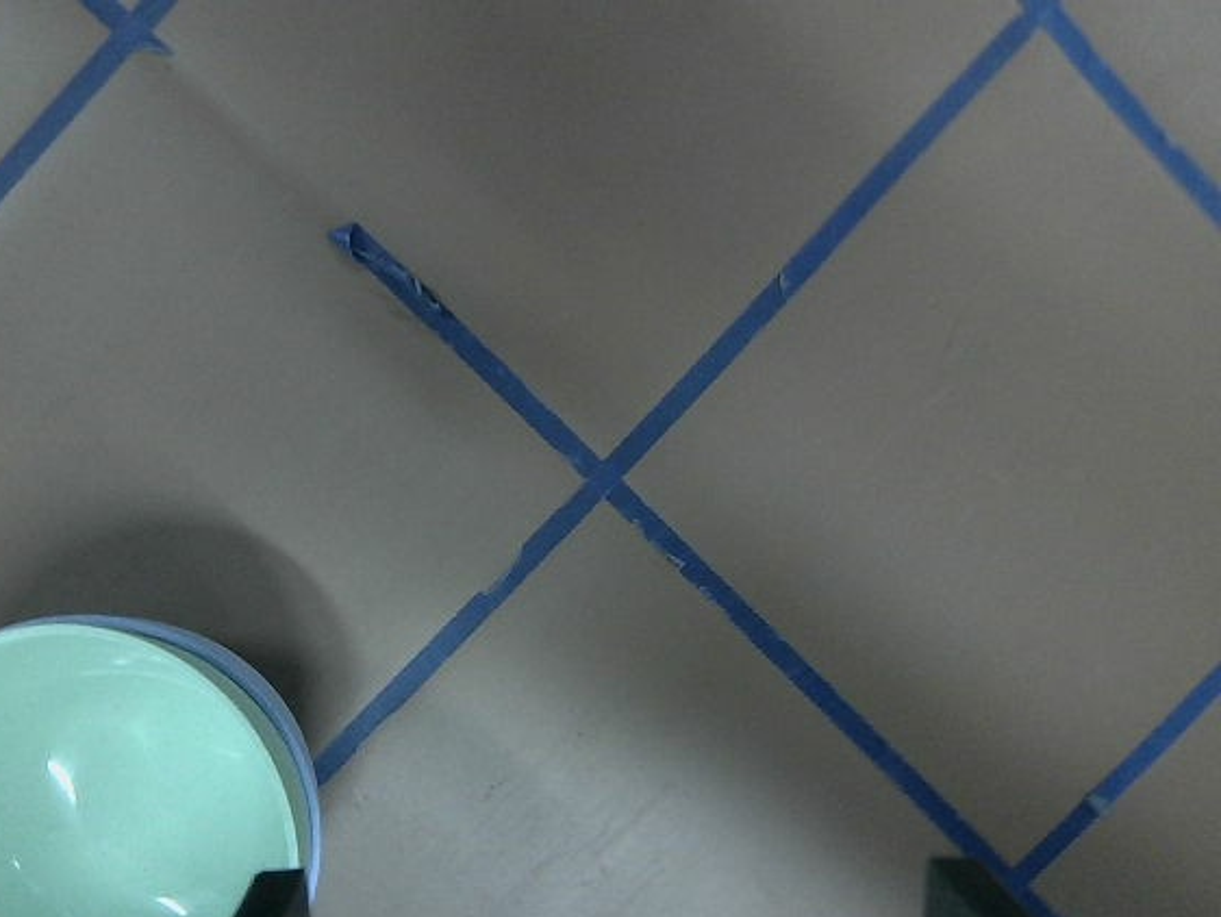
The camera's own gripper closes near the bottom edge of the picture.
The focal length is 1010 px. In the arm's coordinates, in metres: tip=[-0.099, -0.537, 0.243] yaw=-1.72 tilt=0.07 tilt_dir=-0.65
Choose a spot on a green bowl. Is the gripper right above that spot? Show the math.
Green bowl: at (74, 798)
Where the gripper would land: (548, 639)
Offset right in the image ~ -0.182 m
Offset up in the image ~ -0.055 m
Image right, in the arm's axes = (cos(yaw), sin(yaw)) = (cos(-1.72), sin(-1.72)) = (-0.149, -0.989)
Image up, in the arm's axes = (-sin(yaw), cos(yaw)) = (0.989, -0.149)
Move = offset right * image right + offset up * image up = -0.182 * (-0.149, -0.989) + (-0.055) * (0.989, -0.149) = (-0.027, 0.188) m
New position = tip + move = (-0.099, -0.537) + (-0.027, 0.188) = (-0.126, -0.349) m
Length of the move = sqrt((-0.027)**2 + 0.188**2) = 0.190 m
Lined up (within 0.02 m)? 0.190 >= 0.02, so no
